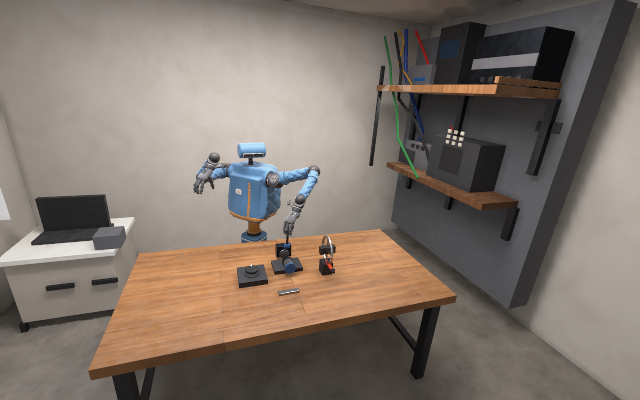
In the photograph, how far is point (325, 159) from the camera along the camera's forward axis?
12.734 feet

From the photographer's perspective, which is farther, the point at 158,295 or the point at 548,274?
the point at 548,274

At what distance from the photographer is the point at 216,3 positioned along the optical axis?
2925mm

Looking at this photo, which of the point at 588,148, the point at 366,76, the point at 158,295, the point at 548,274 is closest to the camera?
the point at 158,295

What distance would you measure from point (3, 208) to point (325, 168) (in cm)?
298.4

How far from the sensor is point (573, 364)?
240.5cm

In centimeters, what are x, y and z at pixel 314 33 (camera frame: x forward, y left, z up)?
(331.1, 6.2, 187.6)

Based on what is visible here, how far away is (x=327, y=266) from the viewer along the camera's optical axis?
2004 millimetres

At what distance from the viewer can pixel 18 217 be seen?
2814 mm

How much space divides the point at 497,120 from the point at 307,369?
103.30 inches

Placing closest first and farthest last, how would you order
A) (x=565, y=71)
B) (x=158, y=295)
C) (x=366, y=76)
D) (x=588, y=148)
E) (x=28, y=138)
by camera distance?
(x=158, y=295)
(x=565, y=71)
(x=588, y=148)
(x=28, y=138)
(x=366, y=76)

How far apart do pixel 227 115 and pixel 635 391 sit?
4.17 m

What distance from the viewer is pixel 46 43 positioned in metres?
2.62

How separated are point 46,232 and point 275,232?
2297mm

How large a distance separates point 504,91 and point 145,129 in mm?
3276

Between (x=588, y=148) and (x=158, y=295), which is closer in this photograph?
(x=158, y=295)

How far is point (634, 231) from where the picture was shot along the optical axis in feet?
6.61

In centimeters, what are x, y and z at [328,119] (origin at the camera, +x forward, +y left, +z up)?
(370.7, -10.7, 101.5)

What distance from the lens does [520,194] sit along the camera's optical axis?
2451mm

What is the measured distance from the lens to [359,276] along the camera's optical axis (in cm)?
203.9

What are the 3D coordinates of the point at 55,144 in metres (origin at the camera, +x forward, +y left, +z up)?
(2.895, 2.605, 0.547)

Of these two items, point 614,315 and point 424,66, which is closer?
point 614,315

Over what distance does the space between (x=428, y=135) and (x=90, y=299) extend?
372.0 cm
